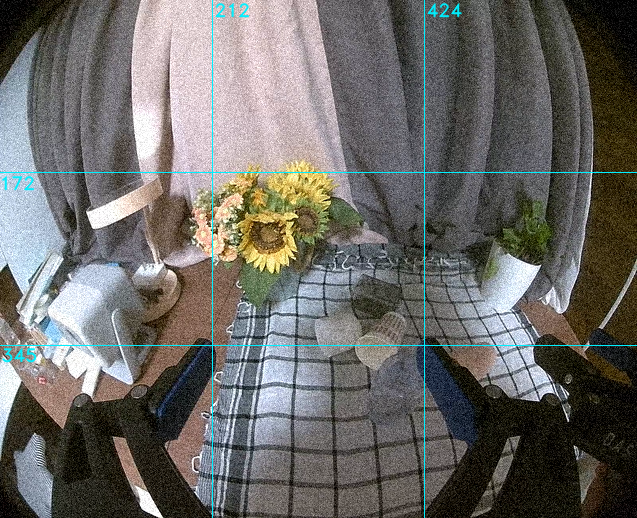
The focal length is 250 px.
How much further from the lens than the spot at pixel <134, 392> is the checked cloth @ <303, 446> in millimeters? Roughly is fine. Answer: 218 mm.
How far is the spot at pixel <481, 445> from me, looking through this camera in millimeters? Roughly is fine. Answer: 43 mm.
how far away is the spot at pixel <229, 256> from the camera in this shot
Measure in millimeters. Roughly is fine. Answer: 352 mm.
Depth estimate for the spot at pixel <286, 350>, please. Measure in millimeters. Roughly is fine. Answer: 416 mm.
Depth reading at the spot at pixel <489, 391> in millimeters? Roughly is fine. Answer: 62 mm.
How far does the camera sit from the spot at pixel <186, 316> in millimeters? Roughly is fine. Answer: 483 mm.
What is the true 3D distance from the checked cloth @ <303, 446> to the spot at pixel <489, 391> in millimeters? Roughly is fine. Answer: 309 mm.
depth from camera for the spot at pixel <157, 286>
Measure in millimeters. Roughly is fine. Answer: 502 mm.
